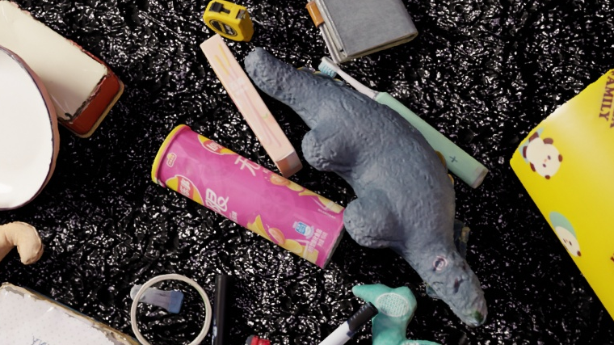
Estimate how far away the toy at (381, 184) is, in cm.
75.8
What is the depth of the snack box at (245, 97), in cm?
80.9
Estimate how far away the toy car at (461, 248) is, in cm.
77.6
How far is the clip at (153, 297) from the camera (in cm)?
80.8
